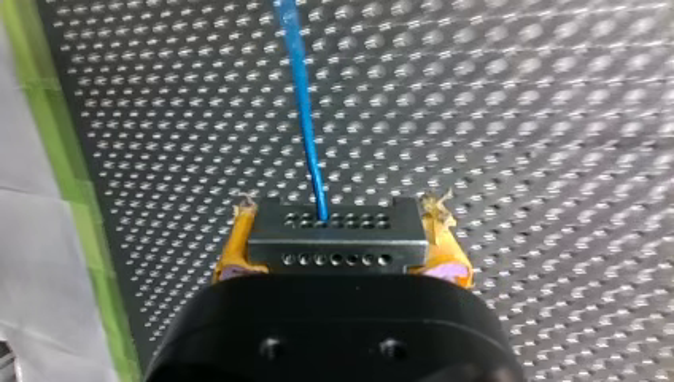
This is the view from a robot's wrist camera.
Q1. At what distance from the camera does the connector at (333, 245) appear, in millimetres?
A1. 108

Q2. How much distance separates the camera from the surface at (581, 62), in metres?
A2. 0.311

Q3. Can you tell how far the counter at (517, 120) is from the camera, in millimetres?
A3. 340

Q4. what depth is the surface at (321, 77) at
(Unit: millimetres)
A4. 358

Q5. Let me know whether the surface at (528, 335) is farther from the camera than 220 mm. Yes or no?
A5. yes

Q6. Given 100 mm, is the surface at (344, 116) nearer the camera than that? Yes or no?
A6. no

